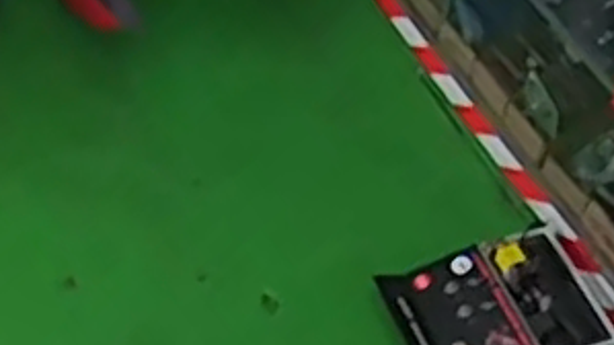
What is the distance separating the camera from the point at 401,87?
2.05 m

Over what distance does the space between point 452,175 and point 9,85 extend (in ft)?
2.61

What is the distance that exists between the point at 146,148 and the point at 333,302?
1.604 feet

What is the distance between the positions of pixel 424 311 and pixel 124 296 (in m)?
0.45

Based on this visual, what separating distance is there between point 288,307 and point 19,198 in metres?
0.48

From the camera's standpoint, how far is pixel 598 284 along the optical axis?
171.4cm

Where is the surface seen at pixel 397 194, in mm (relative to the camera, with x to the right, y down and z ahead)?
(144, 35, 1847)

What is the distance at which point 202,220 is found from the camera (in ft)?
6.12

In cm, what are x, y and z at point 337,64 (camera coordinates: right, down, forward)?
(5.7, -20.1, 214.8)

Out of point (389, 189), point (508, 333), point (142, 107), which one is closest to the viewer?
point (508, 333)

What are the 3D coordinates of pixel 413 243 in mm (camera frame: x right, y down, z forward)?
(164, 109, 1776)

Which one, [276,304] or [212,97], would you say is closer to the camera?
[276,304]

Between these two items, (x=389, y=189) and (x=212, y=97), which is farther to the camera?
(x=212, y=97)

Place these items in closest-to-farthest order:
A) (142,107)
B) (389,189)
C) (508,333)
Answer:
1. (508,333)
2. (389,189)
3. (142,107)

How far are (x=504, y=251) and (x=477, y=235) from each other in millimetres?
95

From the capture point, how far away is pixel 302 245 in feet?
5.82

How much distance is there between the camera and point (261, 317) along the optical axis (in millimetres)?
1720

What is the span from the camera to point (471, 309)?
5.459 ft

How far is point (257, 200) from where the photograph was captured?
6.196 feet

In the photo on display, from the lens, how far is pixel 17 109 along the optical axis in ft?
6.51

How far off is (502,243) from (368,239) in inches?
8.01

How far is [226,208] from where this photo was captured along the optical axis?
188.3 cm

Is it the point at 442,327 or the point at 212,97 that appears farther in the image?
the point at 212,97
